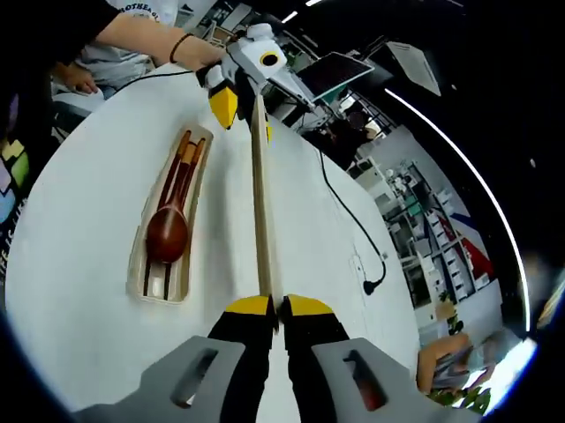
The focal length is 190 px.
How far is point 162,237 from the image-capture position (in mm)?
127

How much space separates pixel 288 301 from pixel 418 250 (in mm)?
4787

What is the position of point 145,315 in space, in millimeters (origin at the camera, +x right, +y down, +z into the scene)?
(-110, 86, 103)

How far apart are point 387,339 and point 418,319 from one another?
2.231 m

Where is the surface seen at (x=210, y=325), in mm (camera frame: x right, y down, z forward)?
(-64, 106, 139)

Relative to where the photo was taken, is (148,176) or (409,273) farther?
(409,273)

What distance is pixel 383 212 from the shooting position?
360.1 cm

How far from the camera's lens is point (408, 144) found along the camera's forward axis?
4314 millimetres

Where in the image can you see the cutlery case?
[166,264]

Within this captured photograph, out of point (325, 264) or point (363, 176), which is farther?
point (363, 176)

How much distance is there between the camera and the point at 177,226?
0.144 meters

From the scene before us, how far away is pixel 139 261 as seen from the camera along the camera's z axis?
125 millimetres

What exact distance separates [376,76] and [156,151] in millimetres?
1878

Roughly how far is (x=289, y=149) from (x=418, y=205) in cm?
355.4

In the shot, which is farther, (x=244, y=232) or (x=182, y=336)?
(x=244, y=232)

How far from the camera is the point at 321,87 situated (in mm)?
489

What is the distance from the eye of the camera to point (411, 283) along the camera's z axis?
2.646 m

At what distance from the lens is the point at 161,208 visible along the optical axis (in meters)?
0.149
